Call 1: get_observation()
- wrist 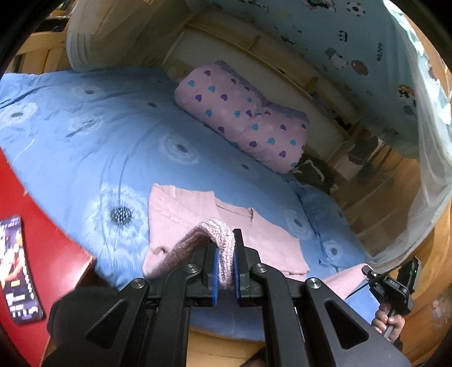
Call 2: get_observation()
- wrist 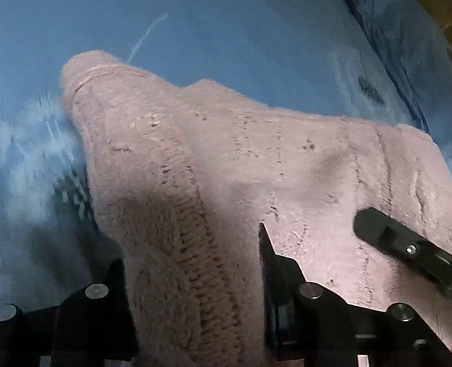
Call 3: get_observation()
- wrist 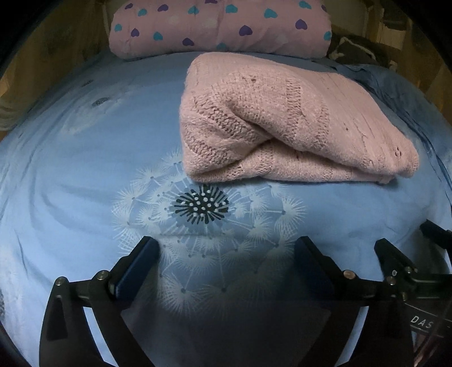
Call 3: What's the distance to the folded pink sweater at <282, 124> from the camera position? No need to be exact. 92 mm.
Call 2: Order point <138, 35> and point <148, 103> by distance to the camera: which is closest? Point <148, 103>.
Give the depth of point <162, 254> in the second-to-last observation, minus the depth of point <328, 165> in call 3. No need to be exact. -34 mm.
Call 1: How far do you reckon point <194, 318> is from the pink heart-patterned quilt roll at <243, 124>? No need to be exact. 913 mm.
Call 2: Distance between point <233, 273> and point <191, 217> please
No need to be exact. 21 mm.
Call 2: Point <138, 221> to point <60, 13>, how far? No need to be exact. 174 mm.
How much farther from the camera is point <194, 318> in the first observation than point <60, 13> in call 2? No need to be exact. 71 mm.
